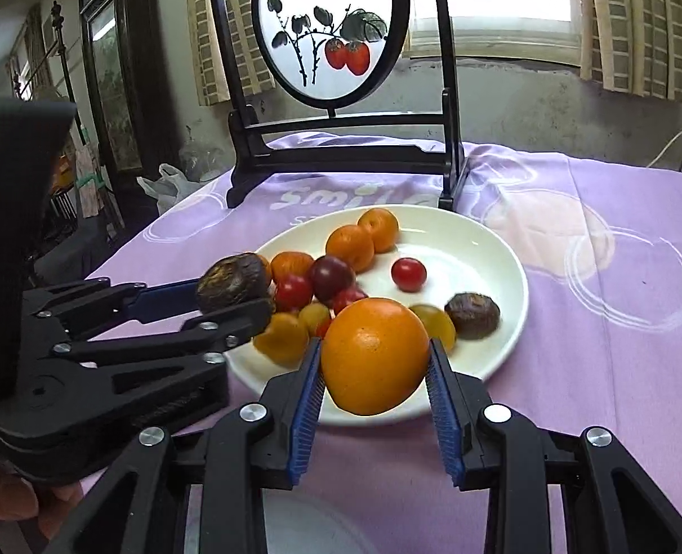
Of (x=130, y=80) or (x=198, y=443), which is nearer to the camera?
(x=198, y=443)

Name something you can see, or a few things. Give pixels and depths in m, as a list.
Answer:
- orange fruit (375, 356): 0.101 m

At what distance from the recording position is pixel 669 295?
209mm

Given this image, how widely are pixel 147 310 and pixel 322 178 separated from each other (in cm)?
40.9

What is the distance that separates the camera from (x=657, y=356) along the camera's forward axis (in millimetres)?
178

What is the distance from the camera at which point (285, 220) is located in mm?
445

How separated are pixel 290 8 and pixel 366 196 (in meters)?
0.302

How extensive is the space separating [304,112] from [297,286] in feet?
3.494

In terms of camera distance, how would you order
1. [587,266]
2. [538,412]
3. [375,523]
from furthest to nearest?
[587,266] > [538,412] > [375,523]

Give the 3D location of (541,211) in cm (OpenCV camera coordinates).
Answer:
(22.9, -7.4, 34.6)

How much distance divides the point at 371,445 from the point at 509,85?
0.998 m

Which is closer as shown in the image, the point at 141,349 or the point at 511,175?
the point at 141,349

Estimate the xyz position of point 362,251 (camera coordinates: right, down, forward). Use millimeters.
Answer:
(20, -23, 316)

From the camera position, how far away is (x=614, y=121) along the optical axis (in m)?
0.688

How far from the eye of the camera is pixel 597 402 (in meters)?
0.177

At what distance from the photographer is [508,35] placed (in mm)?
719

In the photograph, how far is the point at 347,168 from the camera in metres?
0.491

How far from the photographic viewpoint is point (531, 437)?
0.063 m
